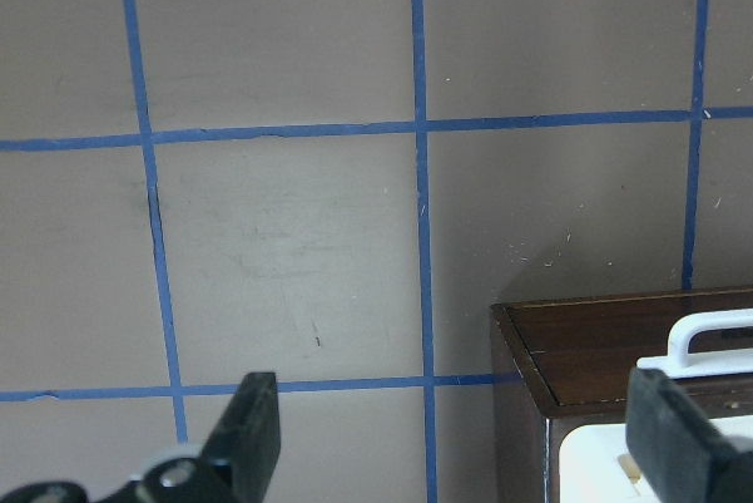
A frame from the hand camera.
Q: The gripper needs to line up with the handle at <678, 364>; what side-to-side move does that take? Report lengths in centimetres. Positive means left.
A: -15.7
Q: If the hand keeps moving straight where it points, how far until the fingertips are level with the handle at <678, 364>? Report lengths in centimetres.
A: 20.8
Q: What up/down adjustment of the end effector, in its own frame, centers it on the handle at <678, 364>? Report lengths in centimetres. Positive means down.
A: 8.9
